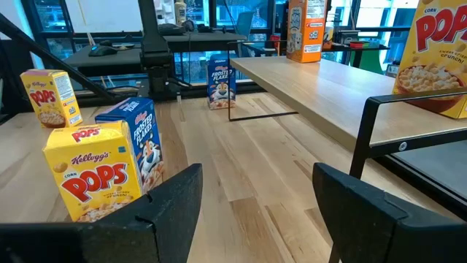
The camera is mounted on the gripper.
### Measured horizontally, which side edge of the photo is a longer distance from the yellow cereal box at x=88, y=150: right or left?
right

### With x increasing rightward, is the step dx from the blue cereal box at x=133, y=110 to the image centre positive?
yes

